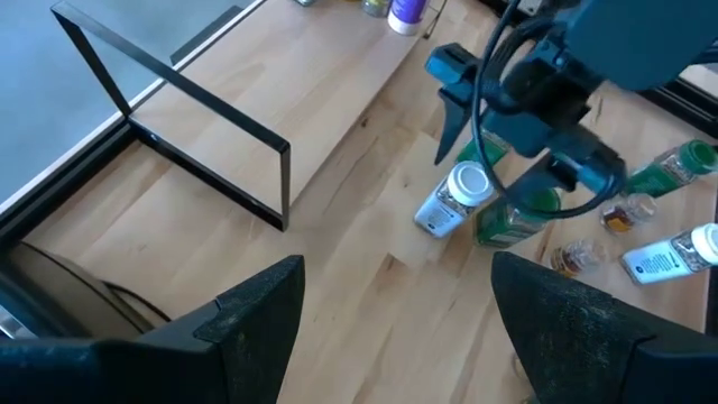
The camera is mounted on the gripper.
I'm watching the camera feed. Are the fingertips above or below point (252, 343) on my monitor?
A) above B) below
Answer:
A) above
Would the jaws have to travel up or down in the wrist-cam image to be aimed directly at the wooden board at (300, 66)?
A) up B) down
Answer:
A) up
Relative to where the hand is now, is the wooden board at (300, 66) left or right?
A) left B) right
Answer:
A) left
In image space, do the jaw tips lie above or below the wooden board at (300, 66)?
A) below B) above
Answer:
A) below
